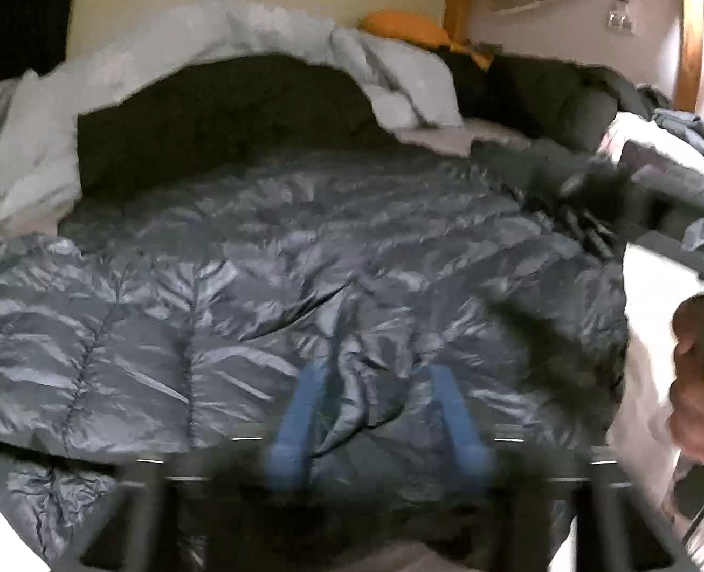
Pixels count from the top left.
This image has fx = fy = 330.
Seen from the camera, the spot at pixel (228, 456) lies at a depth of 7cm.
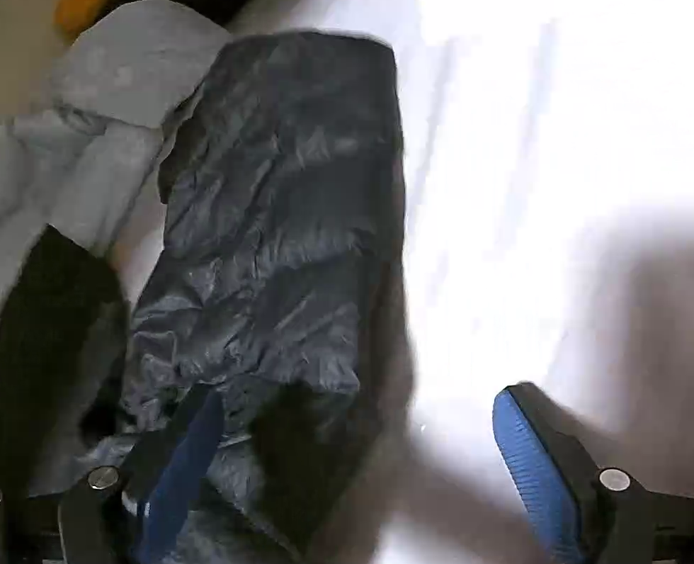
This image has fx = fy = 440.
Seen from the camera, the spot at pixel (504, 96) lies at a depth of 14cm.
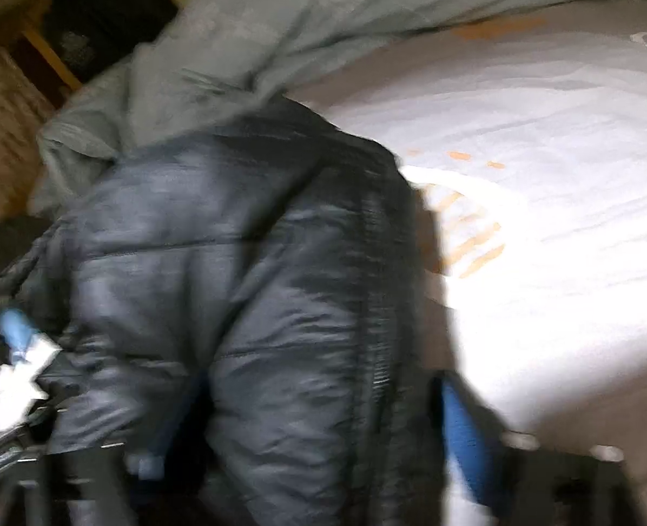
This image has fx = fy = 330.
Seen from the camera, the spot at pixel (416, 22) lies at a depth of 33cm.
